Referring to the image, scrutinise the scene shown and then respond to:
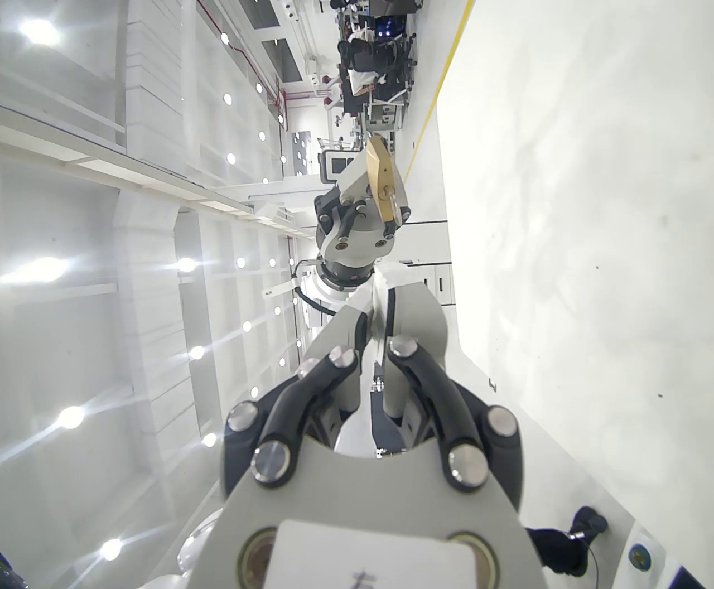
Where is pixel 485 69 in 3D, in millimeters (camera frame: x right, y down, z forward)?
(172, -298, 372)

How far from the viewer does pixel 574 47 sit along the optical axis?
21.1 cm

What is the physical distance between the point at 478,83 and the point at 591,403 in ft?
1.45

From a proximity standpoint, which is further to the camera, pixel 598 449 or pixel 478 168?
pixel 478 168

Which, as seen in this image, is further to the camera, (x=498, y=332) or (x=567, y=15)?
(x=498, y=332)

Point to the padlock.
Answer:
(382, 178)

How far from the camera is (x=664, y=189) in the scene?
15.7 cm

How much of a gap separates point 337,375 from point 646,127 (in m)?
0.24

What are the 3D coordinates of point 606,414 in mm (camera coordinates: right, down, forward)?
(212, 119, 226)

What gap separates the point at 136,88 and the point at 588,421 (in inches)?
195.55

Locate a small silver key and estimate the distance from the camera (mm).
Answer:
(395, 204), 177 mm

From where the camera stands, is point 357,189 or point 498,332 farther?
point 498,332

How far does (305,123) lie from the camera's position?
20.021ft

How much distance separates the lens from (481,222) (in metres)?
0.45

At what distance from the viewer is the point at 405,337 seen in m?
0.09

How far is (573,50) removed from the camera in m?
0.21

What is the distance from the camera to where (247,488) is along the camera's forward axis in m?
0.06

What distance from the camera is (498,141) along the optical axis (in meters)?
0.36

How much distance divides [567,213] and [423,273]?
5.987ft
